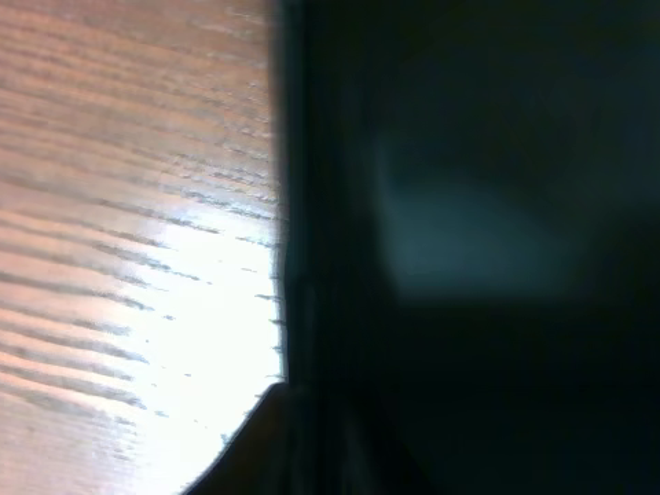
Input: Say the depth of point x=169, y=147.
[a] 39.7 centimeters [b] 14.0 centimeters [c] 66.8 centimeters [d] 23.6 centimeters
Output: [b]
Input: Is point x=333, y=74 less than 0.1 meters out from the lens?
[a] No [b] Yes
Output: [a]
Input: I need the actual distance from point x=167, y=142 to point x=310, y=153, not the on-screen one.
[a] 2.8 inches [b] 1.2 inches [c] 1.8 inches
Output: [c]
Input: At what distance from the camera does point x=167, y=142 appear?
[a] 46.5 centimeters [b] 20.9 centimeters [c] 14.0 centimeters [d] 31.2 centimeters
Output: [c]
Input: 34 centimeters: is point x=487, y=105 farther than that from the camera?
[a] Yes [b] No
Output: [b]
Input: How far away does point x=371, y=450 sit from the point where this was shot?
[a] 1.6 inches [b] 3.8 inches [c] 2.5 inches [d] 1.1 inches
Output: [c]
